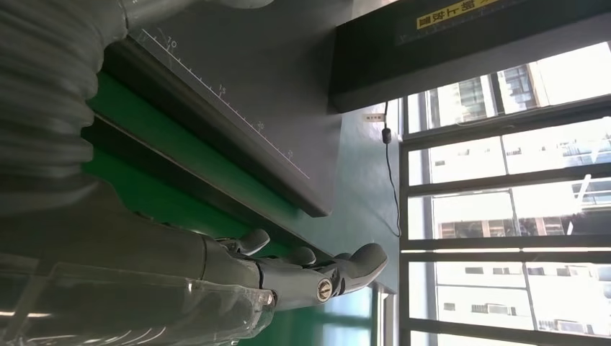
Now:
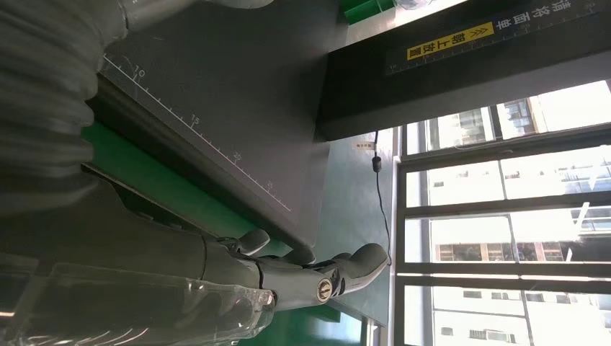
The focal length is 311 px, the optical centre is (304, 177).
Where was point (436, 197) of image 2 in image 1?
[437, 176]
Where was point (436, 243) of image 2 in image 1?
[439, 221]
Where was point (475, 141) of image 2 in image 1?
[477, 118]
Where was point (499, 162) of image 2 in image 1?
[501, 138]
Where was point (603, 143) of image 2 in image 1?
[605, 115]
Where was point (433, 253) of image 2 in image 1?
[435, 230]
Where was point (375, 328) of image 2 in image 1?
[385, 296]
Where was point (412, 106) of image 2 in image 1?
[420, 75]
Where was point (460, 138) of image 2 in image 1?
[461, 115]
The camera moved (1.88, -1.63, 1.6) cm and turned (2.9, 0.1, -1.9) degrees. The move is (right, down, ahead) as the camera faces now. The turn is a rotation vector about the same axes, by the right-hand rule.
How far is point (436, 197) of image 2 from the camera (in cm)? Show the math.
Match in image 1: (437, 176)
Lens distortion: small
Corrected for the turn = (437, 176) rotated by (-2.9, -0.1, 1.9) degrees = (436, 196)
Disparity in y = 196 - 197 = -1 px, too small to triangulate
Depth ≈ 283.3 cm
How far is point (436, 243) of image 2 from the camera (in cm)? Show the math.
Match in image 1: (439, 221)
Lens distortion: small
Corrected for the turn = (439, 221) rotated by (-2.9, -0.1, 1.9) degrees = (438, 242)
Disparity in x = 438 - 436 = 2 px, too small to triangulate
Depth ≈ 262.2 cm
